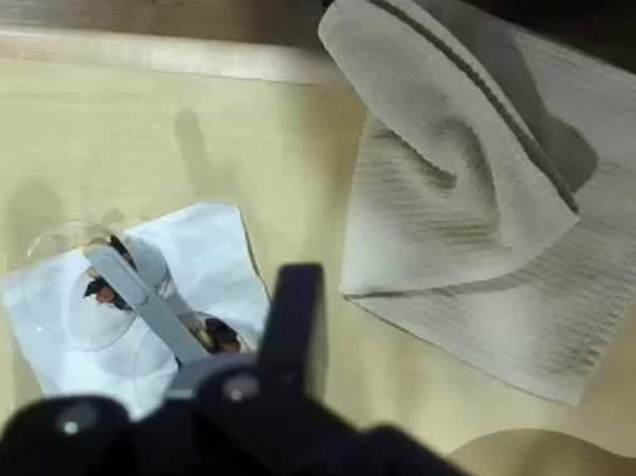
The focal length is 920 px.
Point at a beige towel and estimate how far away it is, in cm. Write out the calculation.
Location: (533, 157)
Opposite edges: (403, 327), (541, 38)
Size in the image = sqrt((541 - 403)^2 + (327 - 38)^2) = 320 px
Physical size ≈ 21.3 cm
Depth = focal length * physical size / size in the image = 920 * 21.3 / 320 = 61.2 cm
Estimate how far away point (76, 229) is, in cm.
68.9
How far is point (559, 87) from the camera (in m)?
0.591
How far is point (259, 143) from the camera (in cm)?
65.2
